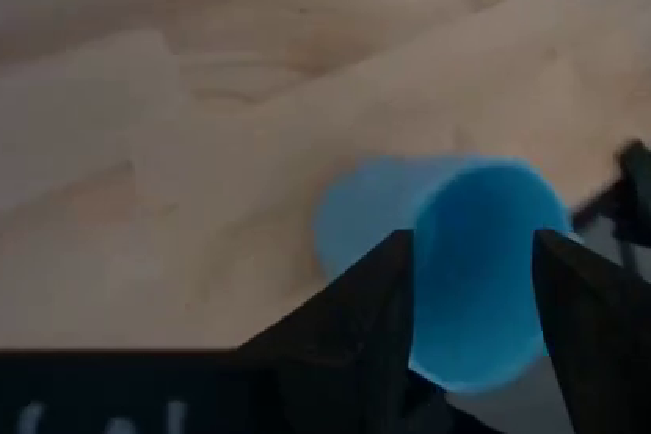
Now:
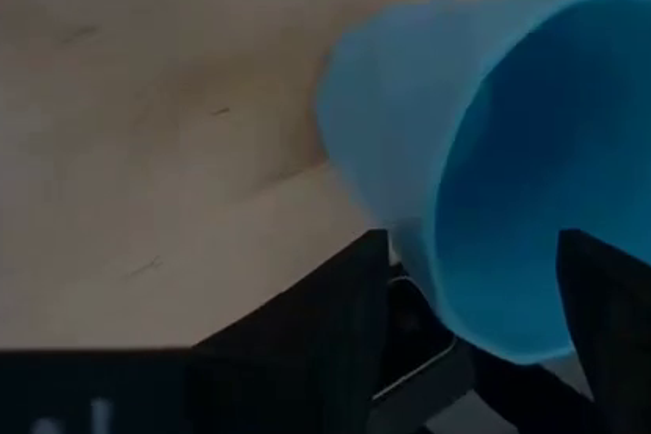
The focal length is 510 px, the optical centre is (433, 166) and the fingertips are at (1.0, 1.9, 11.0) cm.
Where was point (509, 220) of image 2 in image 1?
[458, 302]
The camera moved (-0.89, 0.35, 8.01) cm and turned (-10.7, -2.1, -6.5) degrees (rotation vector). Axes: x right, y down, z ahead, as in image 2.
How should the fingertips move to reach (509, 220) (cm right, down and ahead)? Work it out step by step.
Same point in image 1: (458, 302)
Lens distortion: small
Without the rotation = (458, 302) rotated by (10.7, 2.1, 6.5) degrees = (466, 207)
Disparity in x = 466 - 509 = -43 px
Pixels from centre = 466 - 433 = 33 px
Depth = (focal length × move right - pixels from centre × move ahead) / disparity = (510 × (-0.89) - 33 × 8.01) / (-43) = (-453.9 - 264.33) / (-43) = -718.23 / (-43) = 16.7 cm
Right of the camera = (x - centre x) × depth / focal length = (509 - 433) × 16.7 / 510 = 2.5 cm
Down from the camera = (y - centre y) × depth / focal length = (220 - 166) × 16.7 / 510 = 1.8 cm
From the fingertips = (right, down, depth) - fingertips = (2.5, 1.8, 16.7) - (1.0, 1.9, 11.0) = (1.5, -0.1, 5.7) cm
Between the fingers? no
